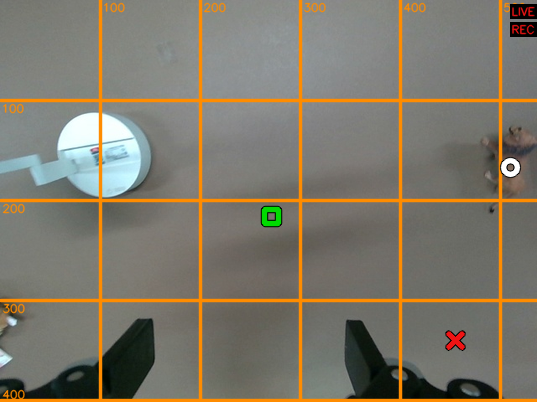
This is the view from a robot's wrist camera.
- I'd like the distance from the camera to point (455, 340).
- 0.541 m.
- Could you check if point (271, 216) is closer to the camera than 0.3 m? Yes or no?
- No.
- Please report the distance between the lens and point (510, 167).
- 0.427 m.
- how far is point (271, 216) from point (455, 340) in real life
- 0.377 m.
